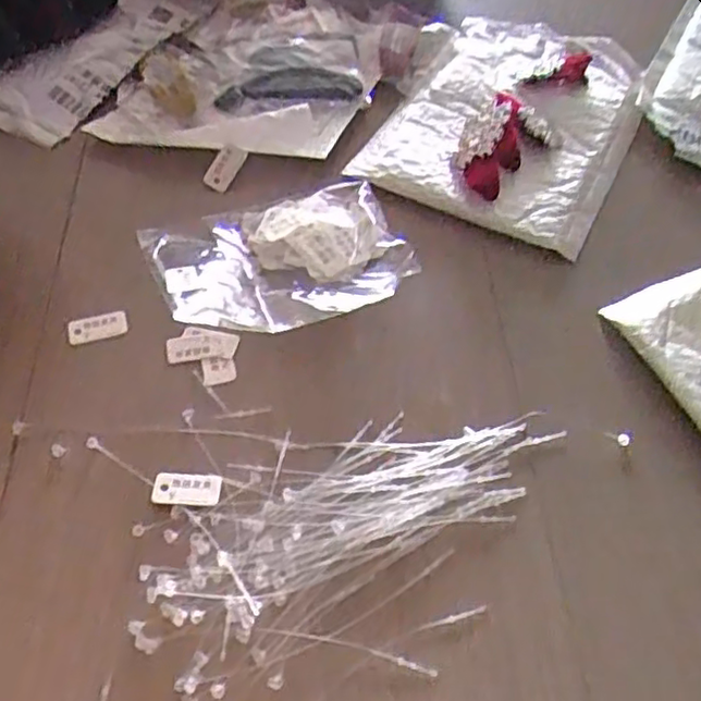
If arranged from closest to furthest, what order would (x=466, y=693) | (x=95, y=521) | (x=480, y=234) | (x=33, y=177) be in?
(x=466, y=693), (x=95, y=521), (x=480, y=234), (x=33, y=177)

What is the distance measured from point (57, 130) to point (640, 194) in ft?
1.046

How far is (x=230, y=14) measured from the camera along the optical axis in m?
0.463

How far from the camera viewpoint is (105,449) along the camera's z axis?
11.33 inches

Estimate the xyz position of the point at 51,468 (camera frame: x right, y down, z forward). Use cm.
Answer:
(-11.6, 4.6, 28.5)

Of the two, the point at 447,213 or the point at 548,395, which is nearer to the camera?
the point at 548,395

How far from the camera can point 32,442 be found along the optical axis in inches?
11.44

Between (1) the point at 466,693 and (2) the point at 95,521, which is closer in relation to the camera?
(1) the point at 466,693

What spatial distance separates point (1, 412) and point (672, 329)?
0.936 feet

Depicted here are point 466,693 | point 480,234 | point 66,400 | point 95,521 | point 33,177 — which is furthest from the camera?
point 33,177

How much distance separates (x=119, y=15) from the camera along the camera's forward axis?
1.531 ft

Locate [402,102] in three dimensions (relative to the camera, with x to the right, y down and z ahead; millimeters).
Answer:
(29, -141, 418)

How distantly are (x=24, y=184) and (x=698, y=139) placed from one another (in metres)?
0.367

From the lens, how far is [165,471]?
0.928 ft

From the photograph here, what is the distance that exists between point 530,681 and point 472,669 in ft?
0.064

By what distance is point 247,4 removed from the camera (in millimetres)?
456

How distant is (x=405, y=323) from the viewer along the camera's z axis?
0.321 meters

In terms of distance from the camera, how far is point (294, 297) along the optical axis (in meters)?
0.327

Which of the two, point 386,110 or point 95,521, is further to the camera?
point 386,110

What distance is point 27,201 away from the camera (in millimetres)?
388

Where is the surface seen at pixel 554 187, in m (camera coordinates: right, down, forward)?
(0.104, -0.083, 0.372)

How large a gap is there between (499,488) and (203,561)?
0.114 m

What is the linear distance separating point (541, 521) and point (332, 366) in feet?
0.340
